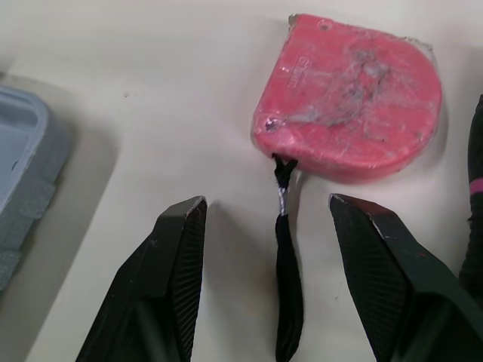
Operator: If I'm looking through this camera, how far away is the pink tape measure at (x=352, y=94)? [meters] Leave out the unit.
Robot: 0.101
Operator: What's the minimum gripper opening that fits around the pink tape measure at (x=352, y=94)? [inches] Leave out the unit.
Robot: 2.3
